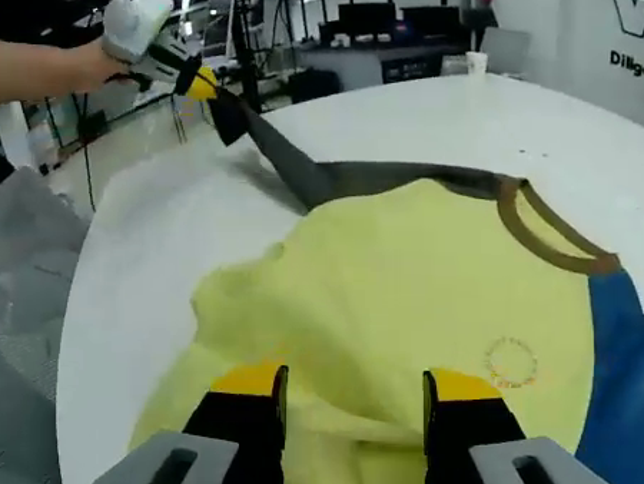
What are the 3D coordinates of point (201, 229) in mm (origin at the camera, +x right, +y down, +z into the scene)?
(-128, -12, 303)

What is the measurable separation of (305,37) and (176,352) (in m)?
6.530

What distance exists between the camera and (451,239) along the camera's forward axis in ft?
0.732

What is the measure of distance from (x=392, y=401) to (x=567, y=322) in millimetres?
125

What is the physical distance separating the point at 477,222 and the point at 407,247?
0.070 metres

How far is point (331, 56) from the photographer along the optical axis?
7.335 ft

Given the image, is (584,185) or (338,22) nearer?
(584,185)

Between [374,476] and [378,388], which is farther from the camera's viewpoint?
[378,388]

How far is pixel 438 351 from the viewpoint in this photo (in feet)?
0.526

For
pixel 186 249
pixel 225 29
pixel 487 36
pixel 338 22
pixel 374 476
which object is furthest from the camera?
pixel 338 22

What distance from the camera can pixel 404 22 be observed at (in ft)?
6.846

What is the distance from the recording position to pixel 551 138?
1.199 feet

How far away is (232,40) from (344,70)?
1909mm

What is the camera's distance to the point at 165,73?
0.296 metres

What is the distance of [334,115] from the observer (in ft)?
1.759

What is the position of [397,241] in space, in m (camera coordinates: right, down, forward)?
(0.059, 0.000, 0.235)

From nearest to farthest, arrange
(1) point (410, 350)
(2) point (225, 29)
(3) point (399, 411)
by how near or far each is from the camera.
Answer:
(3) point (399, 411), (1) point (410, 350), (2) point (225, 29)

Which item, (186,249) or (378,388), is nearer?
(378,388)

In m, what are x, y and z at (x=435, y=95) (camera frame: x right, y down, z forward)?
(0.253, -0.333, 0.595)

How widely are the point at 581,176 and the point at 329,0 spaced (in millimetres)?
5883

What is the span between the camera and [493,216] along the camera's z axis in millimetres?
236

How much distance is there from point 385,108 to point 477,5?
2.242 metres

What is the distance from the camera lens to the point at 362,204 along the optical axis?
0.262m
